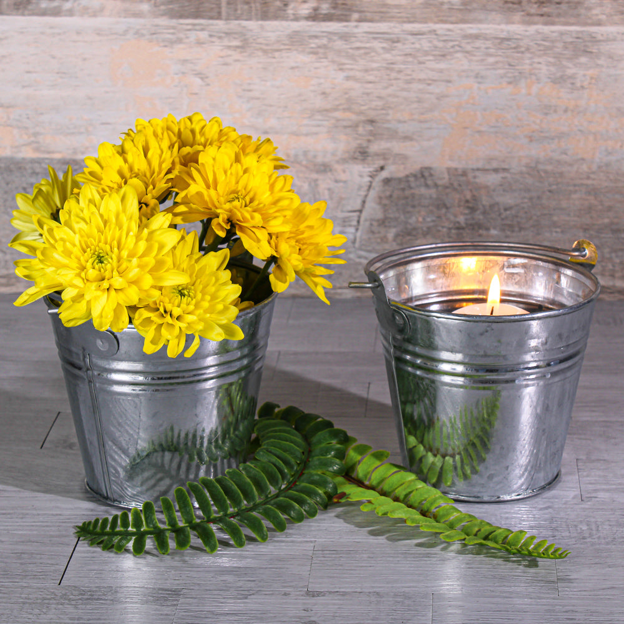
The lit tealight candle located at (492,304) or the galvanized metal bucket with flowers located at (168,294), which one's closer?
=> the galvanized metal bucket with flowers
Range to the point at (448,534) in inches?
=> 22 inches
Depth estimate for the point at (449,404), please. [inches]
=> 23 inches
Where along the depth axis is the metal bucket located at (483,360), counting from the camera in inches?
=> 23 inches
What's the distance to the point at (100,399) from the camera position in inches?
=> 23 inches
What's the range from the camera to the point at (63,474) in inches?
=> 25 inches
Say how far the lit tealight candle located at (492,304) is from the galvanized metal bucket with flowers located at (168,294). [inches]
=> 7 inches
